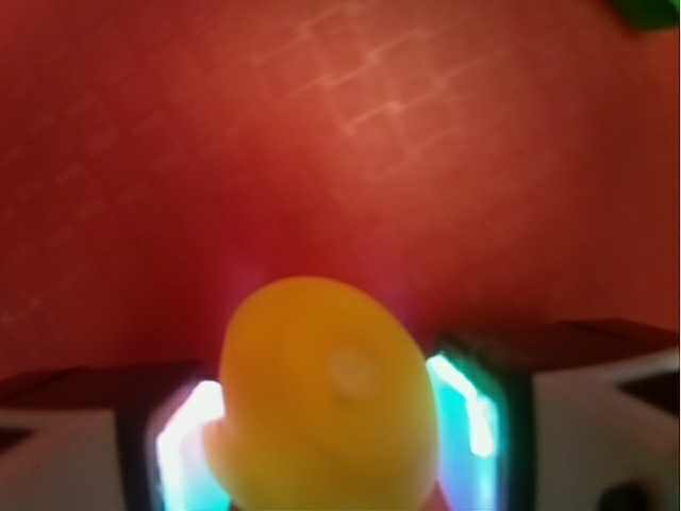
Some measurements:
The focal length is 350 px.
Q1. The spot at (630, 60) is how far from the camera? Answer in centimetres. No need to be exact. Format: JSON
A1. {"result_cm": 7}

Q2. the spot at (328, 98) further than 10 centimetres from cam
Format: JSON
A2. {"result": false}

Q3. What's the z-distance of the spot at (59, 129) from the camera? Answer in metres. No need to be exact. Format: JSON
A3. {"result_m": 0.07}

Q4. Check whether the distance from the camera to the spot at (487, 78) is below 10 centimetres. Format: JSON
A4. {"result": true}

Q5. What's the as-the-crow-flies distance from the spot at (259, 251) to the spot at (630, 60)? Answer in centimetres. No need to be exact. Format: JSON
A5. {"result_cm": 9}

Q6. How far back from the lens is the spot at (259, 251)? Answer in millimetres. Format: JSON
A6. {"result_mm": 74}

